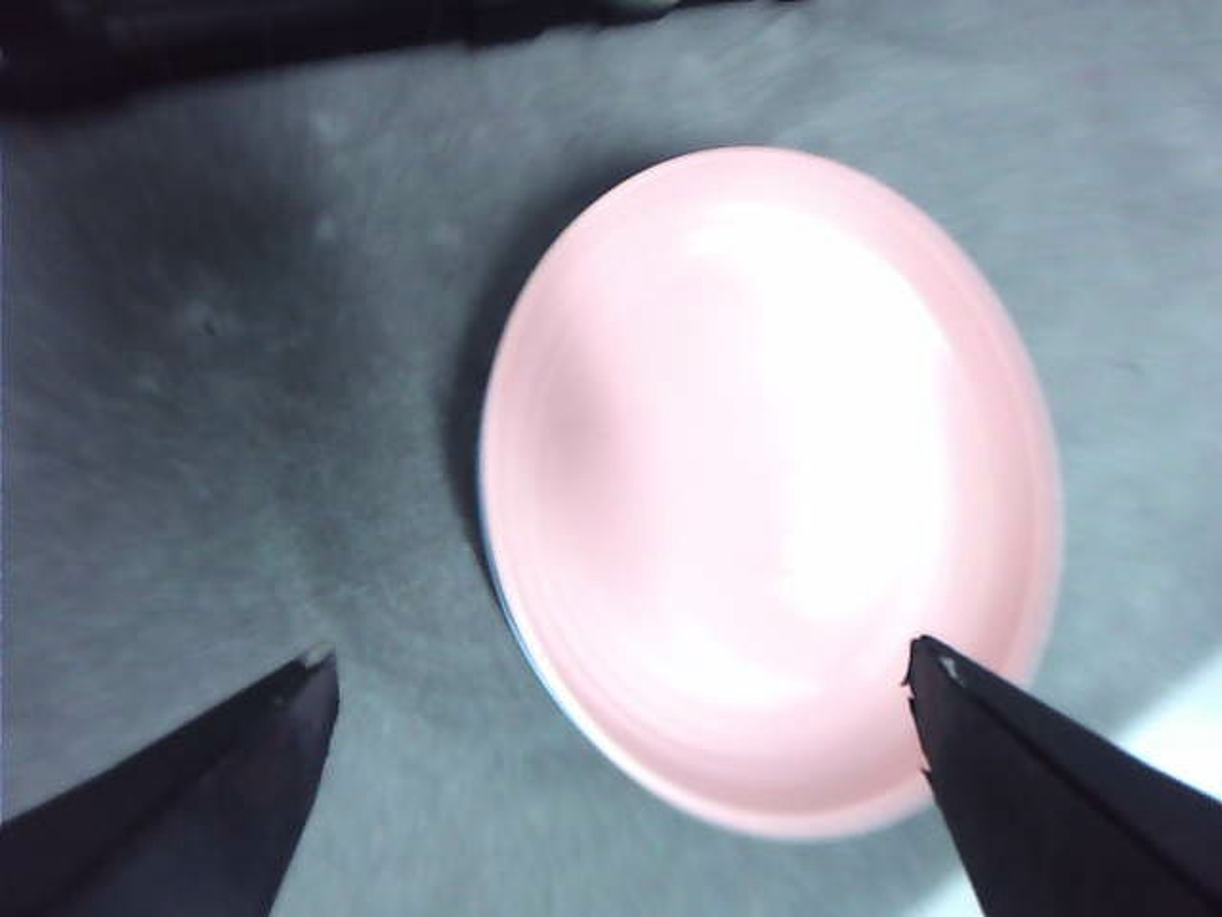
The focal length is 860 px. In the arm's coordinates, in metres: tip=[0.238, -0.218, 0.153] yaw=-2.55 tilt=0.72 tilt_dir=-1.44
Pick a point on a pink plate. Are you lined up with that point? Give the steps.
Pink plate: at (770, 457)
Spot straight below the gripper: (459, 686)
Offset right in the image ~ 0.097 m
Offset up in the image ~ 0.073 m
Image right, in the arm's axes = (cos(yaw), sin(yaw)) = (cos(-2.55), sin(-2.55)) = (-0.830, -0.558)
Image up, in the arm's axes = (-sin(yaw), cos(yaw)) = (0.558, -0.830)
Move = offset right * image right + offset up * image up = 0.097 * (-0.830, -0.558) + 0.073 * (0.558, -0.830) = (-0.040, -0.115) m
Goal = tip + move = (0.238, -0.218) + (-0.040, -0.115) = (0.198, -0.333) m
Length of the move = sqrt((-0.040)**2 + (-0.115)**2) = 0.122 m
Lined up (within 0.02 m)? 0.122 >= 0.02, so no
